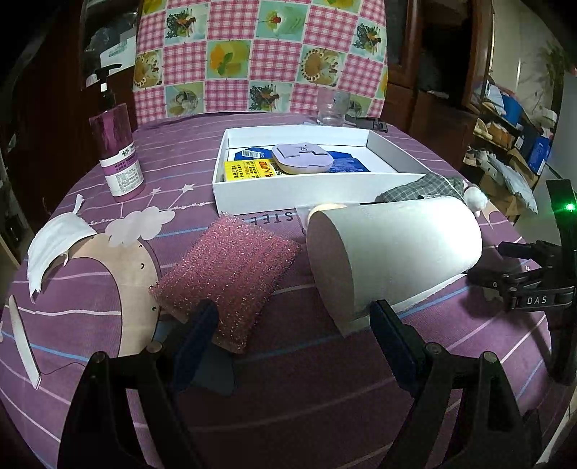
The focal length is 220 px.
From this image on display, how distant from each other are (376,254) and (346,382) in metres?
0.080

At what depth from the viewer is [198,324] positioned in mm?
85

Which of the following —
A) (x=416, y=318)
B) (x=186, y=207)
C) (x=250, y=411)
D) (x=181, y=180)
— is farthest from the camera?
(x=181, y=180)

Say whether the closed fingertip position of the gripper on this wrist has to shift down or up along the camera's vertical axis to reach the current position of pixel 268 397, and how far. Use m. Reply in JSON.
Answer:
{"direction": "down", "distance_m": 0.055}

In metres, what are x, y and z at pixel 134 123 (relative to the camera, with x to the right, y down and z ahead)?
(-0.501, -0.374, 0.487)

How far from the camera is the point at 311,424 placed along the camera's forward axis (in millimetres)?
93

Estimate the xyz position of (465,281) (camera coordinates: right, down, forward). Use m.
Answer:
(0.172, 0.040, 0.170)

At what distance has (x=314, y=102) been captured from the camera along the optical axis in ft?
1.820

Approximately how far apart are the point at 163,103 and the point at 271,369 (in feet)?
2.287

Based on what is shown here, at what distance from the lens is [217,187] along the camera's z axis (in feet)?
0.624

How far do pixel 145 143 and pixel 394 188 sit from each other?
53.9cm

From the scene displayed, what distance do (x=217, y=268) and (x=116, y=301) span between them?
3.93 inches

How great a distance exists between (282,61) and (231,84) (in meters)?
0.154

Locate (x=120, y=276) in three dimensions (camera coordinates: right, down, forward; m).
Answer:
(-0.157, 0.031, 0.154)

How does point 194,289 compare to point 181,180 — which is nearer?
point 194,289

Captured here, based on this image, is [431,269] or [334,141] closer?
[431,269]

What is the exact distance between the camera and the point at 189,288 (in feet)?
0.452

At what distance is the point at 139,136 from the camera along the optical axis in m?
0.464

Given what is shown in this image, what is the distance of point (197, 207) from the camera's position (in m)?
0.228

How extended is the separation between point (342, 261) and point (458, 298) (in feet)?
0.446

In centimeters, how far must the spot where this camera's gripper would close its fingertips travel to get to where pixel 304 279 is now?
3.8

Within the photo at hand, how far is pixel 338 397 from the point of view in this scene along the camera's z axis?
10.6 centimetres

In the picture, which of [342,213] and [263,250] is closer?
[342,213]

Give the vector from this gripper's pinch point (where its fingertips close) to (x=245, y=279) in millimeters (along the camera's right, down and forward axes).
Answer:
(-32, -9, 16)

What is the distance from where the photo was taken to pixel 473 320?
0.138 meters

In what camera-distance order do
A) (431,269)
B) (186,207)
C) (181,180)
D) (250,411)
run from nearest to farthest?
(250,411)
(431,269)
(186,207)
(181,180)

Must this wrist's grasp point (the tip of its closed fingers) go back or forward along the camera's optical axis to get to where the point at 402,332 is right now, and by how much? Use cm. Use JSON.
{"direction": "back", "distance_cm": 5.0}
